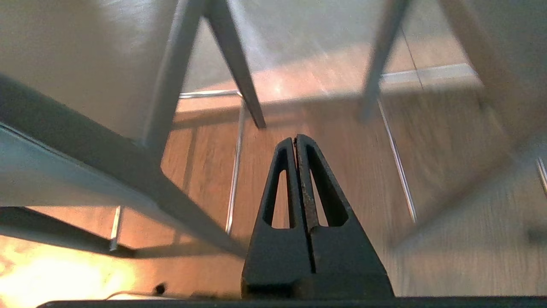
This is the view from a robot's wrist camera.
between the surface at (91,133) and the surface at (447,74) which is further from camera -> the surface at (447,74)
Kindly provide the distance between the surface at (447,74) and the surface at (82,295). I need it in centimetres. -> 134 cm
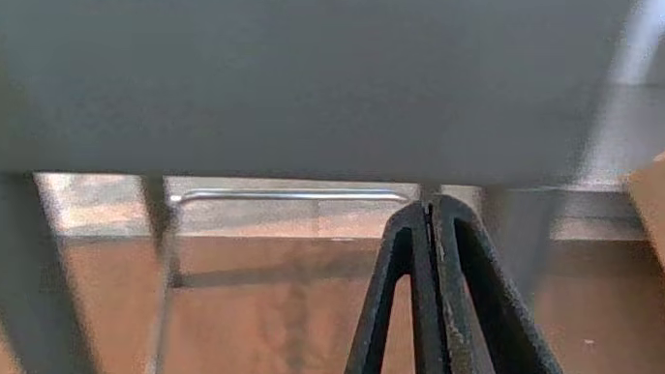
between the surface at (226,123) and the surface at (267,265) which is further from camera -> the surface at (267,265)
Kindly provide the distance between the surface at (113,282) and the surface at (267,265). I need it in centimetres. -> 24 cm
